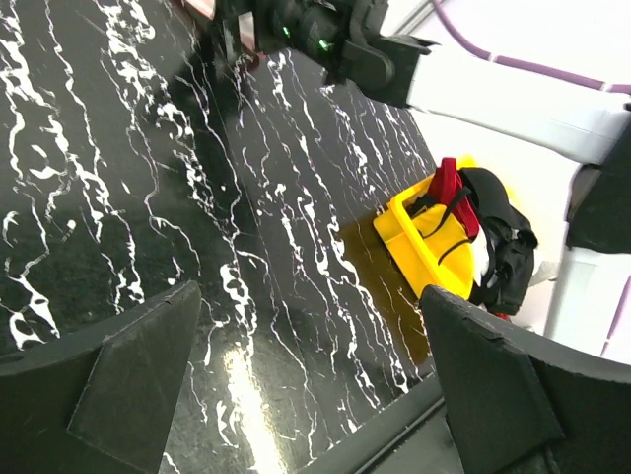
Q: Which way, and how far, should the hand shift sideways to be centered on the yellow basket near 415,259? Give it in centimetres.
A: right: 13.9cm
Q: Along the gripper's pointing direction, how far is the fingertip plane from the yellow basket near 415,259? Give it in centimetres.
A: 24.9cm
